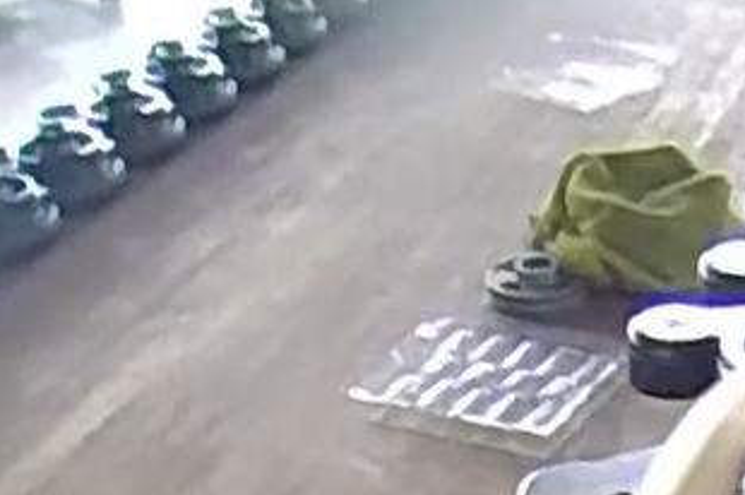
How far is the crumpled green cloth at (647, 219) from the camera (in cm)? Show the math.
Edge pixels: (529, 220), (740, 221)
Physical size ≈ 18.3 cm
Size in the image = sqrt((740 - 529)^2 + (221 - 220)^2) = 211 px
Focal length ≈ 1620 px
Distance from the camera = focal length * physical size / size in the image = 1620 * 18.3 / 211 = 140.5 cm
